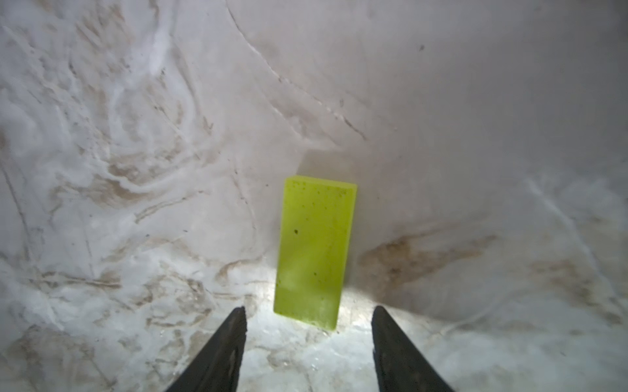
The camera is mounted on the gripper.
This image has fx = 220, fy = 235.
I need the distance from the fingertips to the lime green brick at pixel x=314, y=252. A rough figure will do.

approx. 29 mm

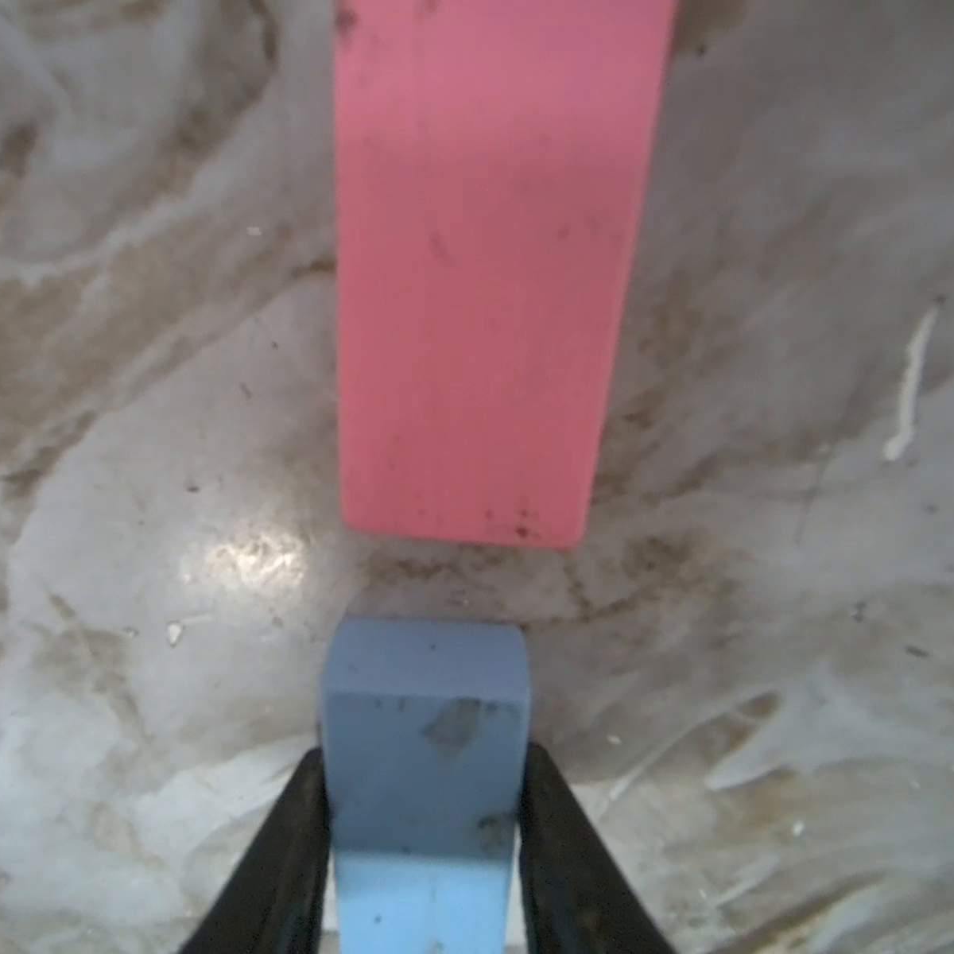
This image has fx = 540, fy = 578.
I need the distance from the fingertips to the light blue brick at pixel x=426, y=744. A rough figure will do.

approx. 24 mm

